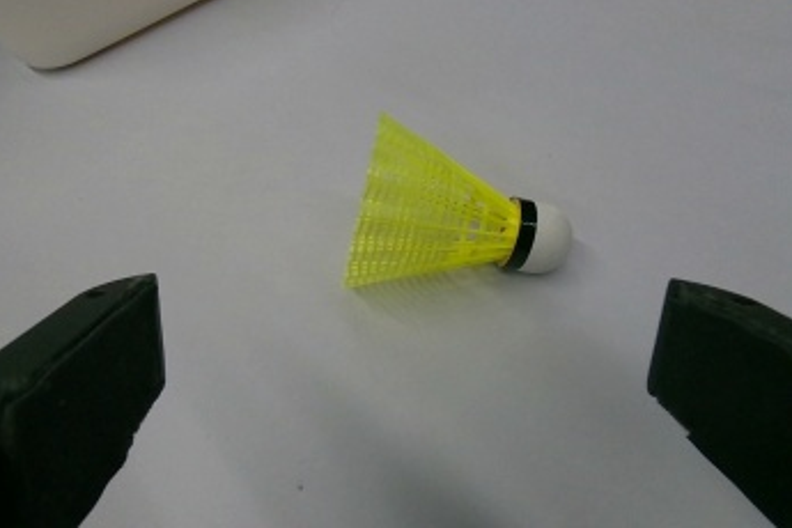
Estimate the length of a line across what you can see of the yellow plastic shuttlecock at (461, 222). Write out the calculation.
Physical size ≈ 7.7 cm
Endpoints: (364, 200), (570, 247)
Size in the image = √((570 - 364)² + (247 - 200)²) = 211 px
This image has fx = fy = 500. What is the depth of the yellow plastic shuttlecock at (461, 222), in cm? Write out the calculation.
Distance = focal length · physical size / size in the image = 500 · 7.7 / 211 = 18.2 cm
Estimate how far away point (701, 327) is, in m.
0.077
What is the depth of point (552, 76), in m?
0.263
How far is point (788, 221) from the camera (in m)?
0.184
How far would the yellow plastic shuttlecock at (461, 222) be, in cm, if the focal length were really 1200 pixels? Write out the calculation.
Distance = focal length · physical size / size in the image = 1200 · 7.7 / 211 = 43.8 cm
